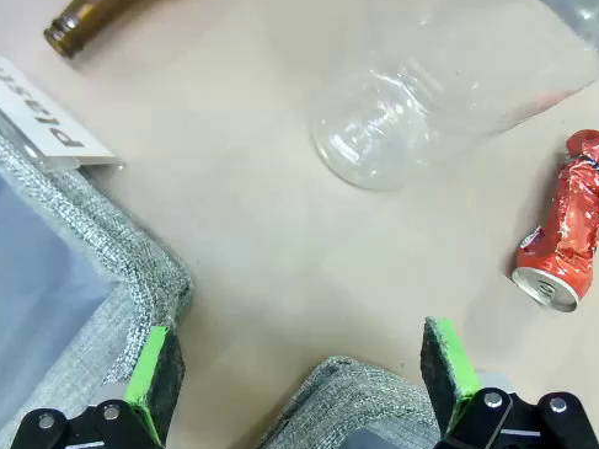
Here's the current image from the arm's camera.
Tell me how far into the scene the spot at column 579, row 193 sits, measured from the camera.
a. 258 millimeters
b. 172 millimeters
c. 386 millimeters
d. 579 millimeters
a

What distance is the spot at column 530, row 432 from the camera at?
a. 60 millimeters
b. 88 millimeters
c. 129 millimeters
b

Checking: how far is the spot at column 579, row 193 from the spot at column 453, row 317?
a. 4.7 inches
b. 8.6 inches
a

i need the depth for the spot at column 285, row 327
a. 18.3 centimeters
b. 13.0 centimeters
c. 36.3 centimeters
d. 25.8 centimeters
d

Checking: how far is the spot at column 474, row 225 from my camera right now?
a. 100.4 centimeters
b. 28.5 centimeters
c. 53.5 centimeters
b

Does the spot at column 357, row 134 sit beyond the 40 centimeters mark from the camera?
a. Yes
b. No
b

